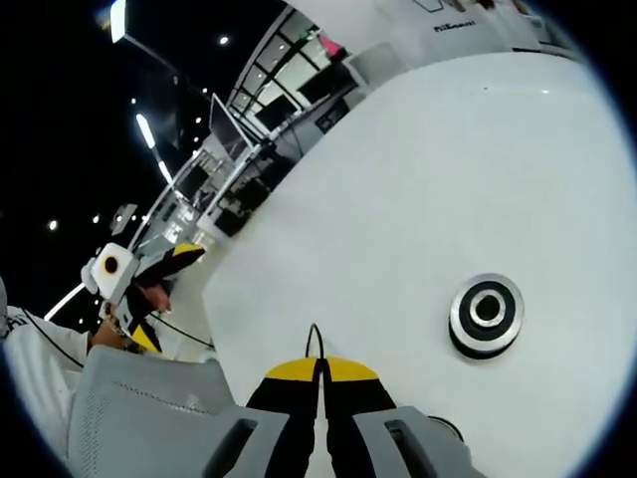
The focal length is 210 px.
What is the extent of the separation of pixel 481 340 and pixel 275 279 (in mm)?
233

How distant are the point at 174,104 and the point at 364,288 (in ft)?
2.249

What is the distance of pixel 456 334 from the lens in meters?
0.083

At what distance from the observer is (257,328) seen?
0.224m

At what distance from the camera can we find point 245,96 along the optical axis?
3.378 m

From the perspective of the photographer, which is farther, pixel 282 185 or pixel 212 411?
pixel 282 185

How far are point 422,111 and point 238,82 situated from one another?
452.1 cm

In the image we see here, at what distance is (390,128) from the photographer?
323 mm

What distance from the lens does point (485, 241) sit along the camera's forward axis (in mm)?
114

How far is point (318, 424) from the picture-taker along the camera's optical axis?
0.367 feet

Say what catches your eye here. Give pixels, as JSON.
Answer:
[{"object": "ring", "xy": [313, 341]}]

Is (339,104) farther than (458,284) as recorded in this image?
Yes

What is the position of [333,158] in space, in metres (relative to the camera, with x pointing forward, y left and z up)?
(0.397, -0.026, 0.192)

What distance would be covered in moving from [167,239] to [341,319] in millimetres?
5493

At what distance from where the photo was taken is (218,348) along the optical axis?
0.255m

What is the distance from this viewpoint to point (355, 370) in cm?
8.4

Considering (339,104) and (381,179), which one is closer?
(381,179)

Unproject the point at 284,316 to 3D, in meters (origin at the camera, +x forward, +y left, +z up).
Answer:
(0.207, 0.038, -0.064)
